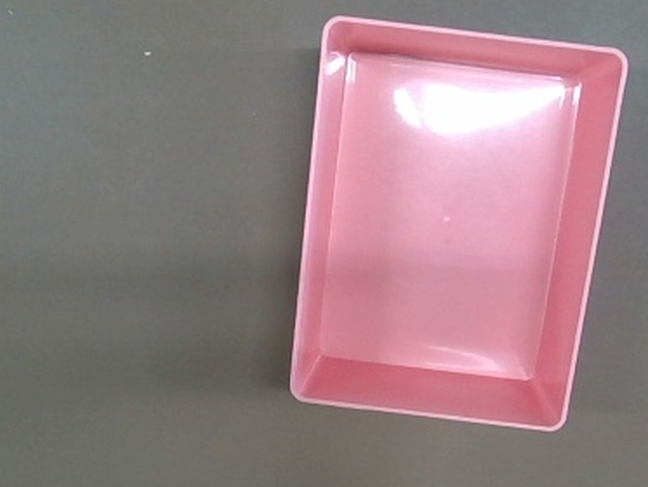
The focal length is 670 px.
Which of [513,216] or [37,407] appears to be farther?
[37,407]

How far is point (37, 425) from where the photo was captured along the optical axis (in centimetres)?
73.1

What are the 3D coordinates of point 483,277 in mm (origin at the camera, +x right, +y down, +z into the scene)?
(157, 33, 646)

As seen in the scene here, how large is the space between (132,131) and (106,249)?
0.120 metres

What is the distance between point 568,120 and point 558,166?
43mm

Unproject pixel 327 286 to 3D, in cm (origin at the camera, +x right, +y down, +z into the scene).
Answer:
(0.5, 4.3, 66.9)

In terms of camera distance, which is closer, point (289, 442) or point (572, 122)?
point (572, 122)

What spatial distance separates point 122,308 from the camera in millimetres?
699

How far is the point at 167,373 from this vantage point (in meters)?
0.703

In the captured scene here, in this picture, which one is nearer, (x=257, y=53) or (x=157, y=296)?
(x=257, y=53)

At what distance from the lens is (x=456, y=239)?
0.645 meters

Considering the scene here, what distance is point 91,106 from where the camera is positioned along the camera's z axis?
2.209 feet

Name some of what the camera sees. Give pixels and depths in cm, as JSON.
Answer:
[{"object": "pink rectangular plastic bin", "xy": [443, 232], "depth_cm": 64.5}, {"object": "brown bench", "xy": [58, 207], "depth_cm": 69.2}]

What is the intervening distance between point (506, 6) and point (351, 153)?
0.195 m

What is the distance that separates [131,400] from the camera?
0.713 meters

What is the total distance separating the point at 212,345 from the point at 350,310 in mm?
145

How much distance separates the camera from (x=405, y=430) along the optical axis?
2.226ft

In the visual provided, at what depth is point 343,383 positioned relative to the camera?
61.8 cm
